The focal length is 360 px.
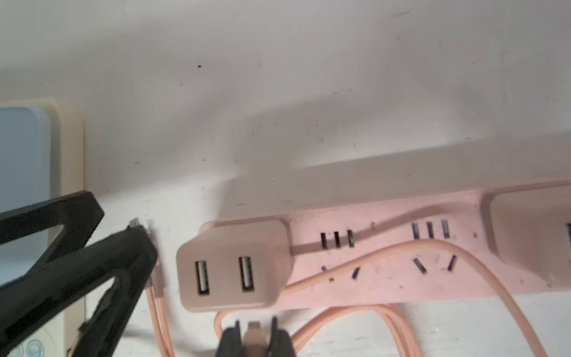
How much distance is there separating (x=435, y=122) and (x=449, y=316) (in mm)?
94

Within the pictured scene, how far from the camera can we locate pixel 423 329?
0.657 feet

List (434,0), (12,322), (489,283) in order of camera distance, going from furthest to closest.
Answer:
1. (434,0)
2. (489,283)
3. (12,322)

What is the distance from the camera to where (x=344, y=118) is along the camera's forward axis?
0.202 m

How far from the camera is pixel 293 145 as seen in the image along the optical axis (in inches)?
8.10

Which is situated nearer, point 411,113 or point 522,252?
point 522,252

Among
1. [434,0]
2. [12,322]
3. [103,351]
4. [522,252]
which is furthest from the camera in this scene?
[434,0]

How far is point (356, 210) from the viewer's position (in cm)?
17.5

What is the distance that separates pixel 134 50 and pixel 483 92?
0.206 m

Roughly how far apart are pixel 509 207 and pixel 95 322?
0.493 ft

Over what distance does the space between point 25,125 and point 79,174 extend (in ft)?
0.135

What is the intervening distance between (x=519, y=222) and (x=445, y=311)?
8.0cm

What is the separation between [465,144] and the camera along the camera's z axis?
7.65 inches

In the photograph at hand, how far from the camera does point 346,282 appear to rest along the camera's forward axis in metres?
0.177

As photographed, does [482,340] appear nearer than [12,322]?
No

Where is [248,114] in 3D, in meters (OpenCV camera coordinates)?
(-0.022, -0.036, 0.209)

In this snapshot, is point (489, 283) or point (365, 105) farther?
point (365, 105)

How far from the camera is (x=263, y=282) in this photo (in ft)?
0.448

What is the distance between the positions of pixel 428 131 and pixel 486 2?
70 millimetres

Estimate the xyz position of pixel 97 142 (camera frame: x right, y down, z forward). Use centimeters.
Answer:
(-12.4, -2.3, 22.3)

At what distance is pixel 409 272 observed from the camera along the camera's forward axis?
0.567 ft

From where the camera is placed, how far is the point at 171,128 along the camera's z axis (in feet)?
0.708

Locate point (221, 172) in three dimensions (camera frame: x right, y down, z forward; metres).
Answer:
(-0.039, -0.004, 0.212)
